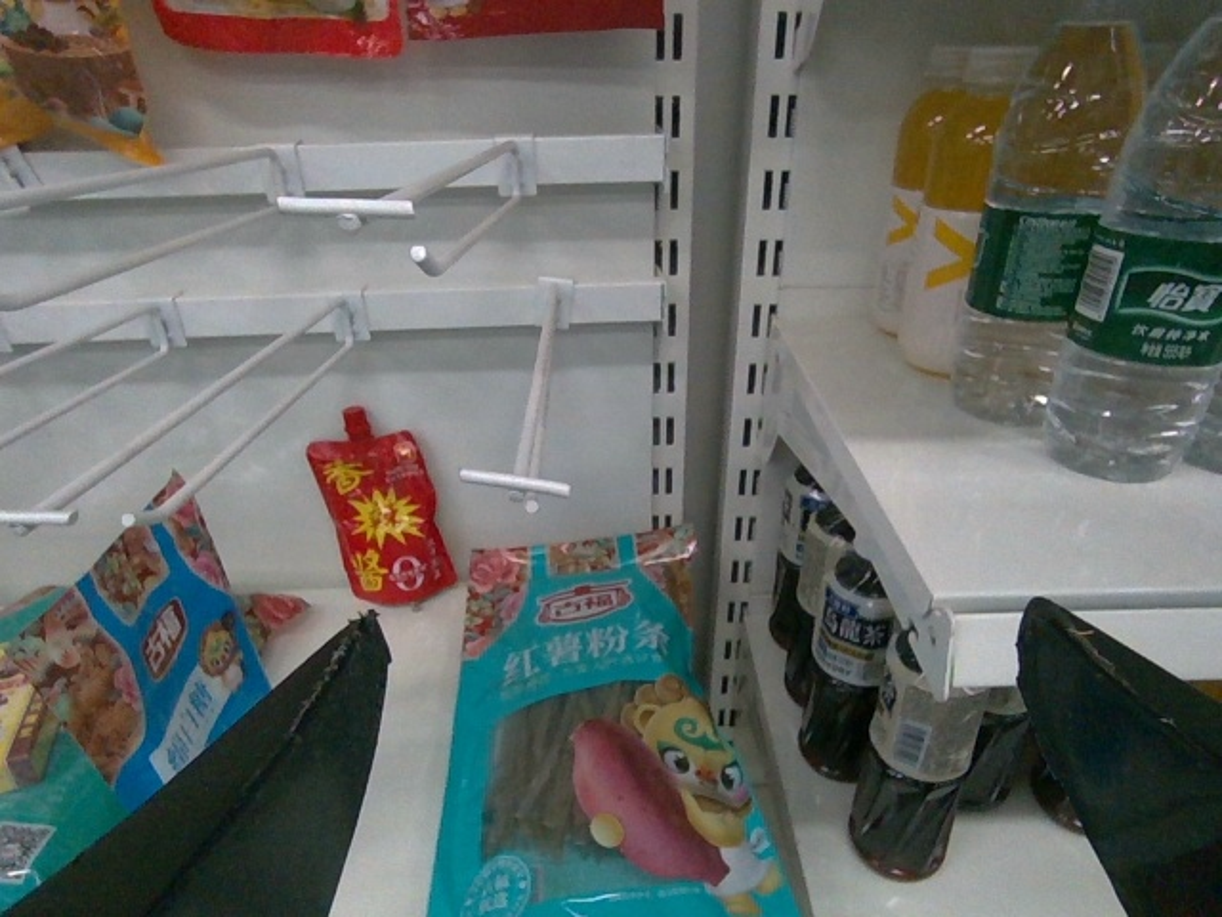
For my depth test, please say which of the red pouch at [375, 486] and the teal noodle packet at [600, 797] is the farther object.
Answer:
The red pouch is more distant.
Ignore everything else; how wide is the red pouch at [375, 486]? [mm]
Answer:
About 85 millimetres, judging by the image.
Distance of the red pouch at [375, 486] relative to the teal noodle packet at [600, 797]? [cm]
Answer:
They're about 31.9 centimetres apart.
